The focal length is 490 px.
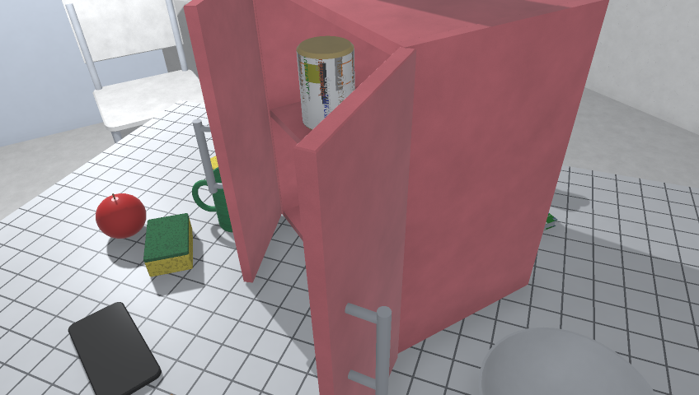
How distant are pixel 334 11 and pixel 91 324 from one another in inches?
20.42

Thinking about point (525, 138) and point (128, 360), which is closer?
point (525, 138)

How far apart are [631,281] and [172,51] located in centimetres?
233.5

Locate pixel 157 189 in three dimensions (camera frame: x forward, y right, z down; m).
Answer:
(0.916, -0.362, -0.015)

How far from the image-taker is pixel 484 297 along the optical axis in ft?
2.156

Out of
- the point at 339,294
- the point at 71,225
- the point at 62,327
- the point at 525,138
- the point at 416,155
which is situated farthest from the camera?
the point at 71,225

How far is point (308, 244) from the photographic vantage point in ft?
0.987

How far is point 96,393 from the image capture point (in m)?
0.574

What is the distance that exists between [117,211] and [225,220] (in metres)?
0.165

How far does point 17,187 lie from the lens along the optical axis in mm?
2356

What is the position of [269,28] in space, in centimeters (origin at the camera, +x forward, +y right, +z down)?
(65.7, -10.7, -22.8)

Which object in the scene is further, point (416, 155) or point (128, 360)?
point (128, 360)

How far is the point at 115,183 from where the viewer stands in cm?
93.4

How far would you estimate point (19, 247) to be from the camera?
0.795m

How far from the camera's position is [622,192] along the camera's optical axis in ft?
2.872

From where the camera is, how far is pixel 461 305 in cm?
63.6

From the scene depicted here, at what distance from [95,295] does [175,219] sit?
159mm
